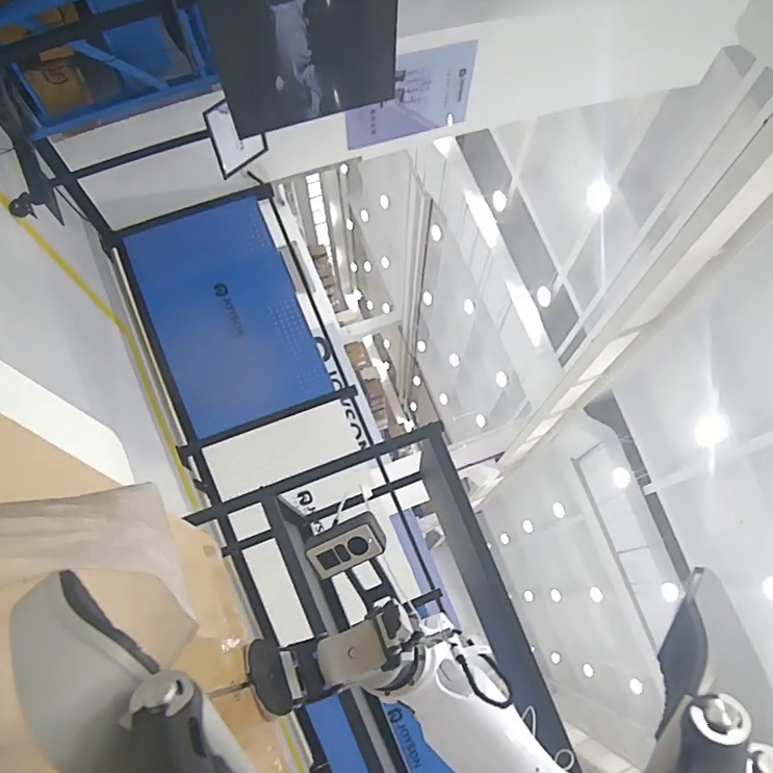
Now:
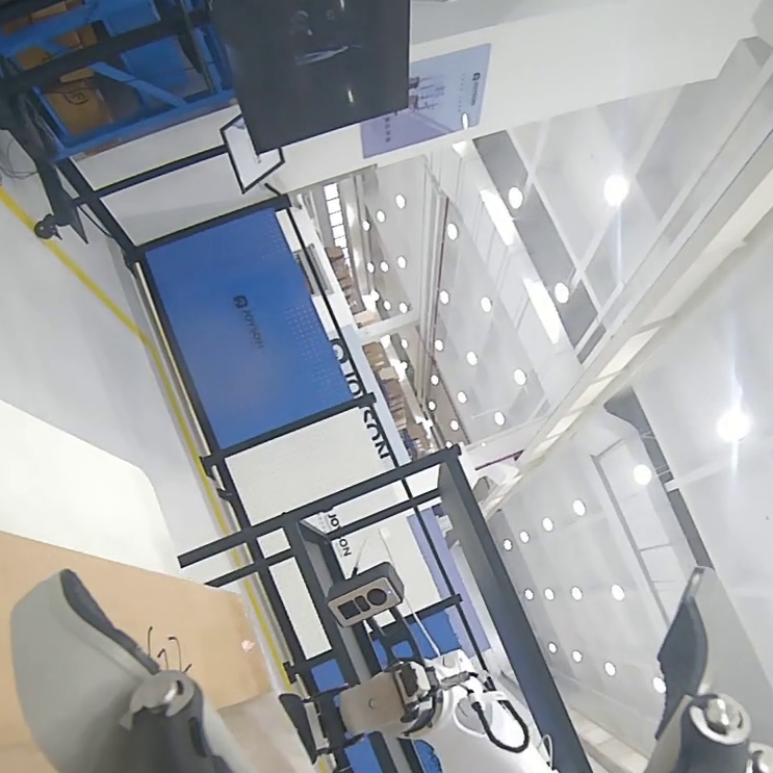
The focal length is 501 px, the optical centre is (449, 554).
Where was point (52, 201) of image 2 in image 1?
[28, 179]
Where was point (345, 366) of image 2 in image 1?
[329, 364]
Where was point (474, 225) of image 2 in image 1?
[458, 226]
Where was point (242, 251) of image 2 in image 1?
[224, 239]
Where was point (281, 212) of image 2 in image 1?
[264, 202]
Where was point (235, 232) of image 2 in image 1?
[216, 220]
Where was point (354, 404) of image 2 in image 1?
[334, 396]
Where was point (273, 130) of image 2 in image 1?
[256, 116]
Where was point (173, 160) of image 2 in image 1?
[154, 143]
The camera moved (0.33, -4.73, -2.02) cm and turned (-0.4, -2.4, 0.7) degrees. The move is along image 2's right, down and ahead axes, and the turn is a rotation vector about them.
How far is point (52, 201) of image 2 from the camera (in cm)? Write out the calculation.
Same point in image 1: (28, 179)
Lens distortion: too large to triangulate
Depth ≈ 204.4 cm
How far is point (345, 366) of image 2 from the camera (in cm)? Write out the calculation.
Same point in image 1: (329, 364)
Lens distortion: small
Corrected for the turn = (329, 364) rotated by (0.4, 2.4, -0.7) degrees = (348, 363)
Shift in x = 348 − 345 = 3 px, too small to triangulate
Depth ≈ 316.4 cm
